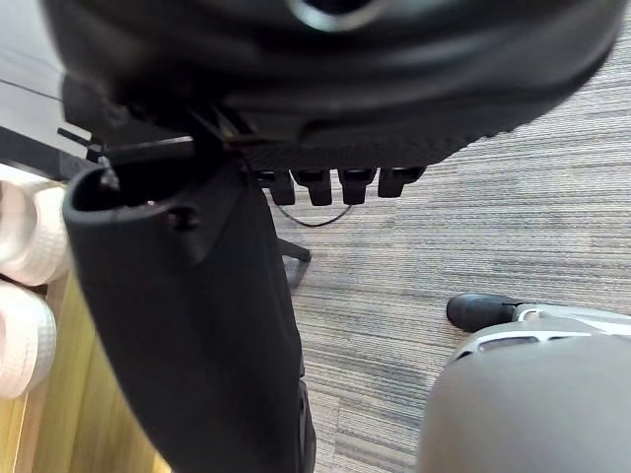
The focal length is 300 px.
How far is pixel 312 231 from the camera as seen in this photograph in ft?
2.272

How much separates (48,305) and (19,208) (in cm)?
8.5

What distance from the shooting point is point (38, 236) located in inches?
9.05

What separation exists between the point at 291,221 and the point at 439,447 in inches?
24.81

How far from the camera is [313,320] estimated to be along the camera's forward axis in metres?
0.648

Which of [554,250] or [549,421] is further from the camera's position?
[554,250]

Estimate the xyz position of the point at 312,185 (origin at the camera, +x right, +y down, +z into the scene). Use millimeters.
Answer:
(-3, -21, 108)

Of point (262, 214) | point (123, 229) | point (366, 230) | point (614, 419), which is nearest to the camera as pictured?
point (123, 229)

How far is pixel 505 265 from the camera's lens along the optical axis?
0.517 m

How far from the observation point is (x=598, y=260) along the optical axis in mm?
466

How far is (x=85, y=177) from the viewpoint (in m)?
0.055

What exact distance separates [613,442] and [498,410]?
3.4cm

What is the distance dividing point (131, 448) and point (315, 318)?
370 millimetres

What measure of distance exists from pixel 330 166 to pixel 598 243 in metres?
0.595

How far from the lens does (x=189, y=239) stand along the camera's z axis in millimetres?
45

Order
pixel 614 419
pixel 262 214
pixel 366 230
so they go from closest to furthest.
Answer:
pixel 262 214 < pixel 614 419 < pixel 366 230

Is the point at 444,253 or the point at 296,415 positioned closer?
the point at 296,415

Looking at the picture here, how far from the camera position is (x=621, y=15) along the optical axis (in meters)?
0.045

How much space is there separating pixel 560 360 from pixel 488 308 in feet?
1.328

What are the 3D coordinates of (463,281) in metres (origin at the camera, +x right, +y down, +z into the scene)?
(0.259, 0.071, 0.540)

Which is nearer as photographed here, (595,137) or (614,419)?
(614,419)

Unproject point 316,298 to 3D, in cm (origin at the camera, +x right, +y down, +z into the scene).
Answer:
(-0.8, 12.3, 65.5)

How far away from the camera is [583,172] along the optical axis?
49.7 centimetres
